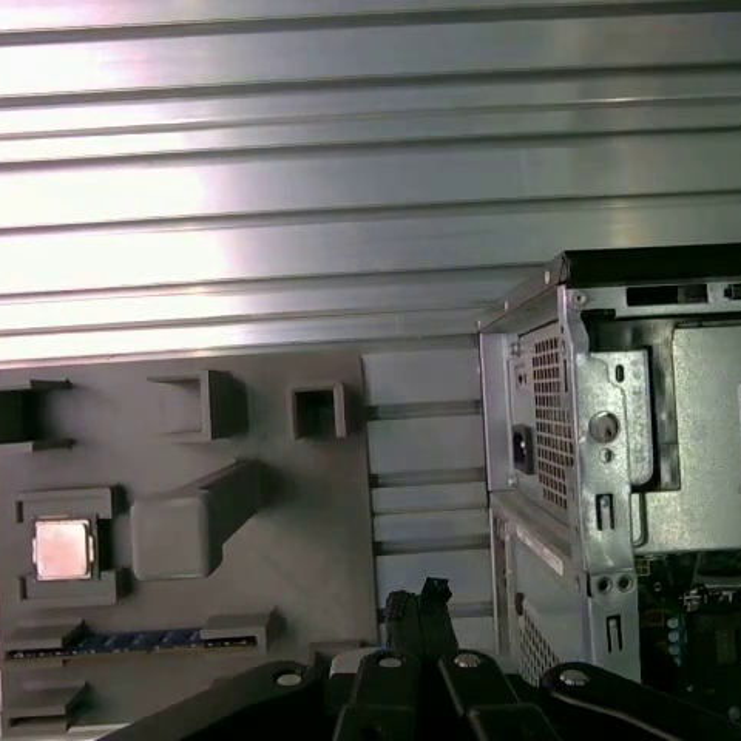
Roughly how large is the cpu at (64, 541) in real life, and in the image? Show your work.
True size ≈ 3.4 cm
Opposite edges: (64, 519), (64, 579)
Apparent size = 579 − 519 = 60 px
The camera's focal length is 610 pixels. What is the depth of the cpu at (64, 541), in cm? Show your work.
Depth = focal length × true size / apparent size = 610 × 3.4 / 60 = 34.6 cm
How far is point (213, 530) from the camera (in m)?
0.225
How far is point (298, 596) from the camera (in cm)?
35.5
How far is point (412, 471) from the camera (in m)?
0.364
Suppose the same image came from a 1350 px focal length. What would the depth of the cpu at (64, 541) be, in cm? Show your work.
Depth = focal length × true size / apparent size = 1350 × 3.4 / 60 = 76.5 cm
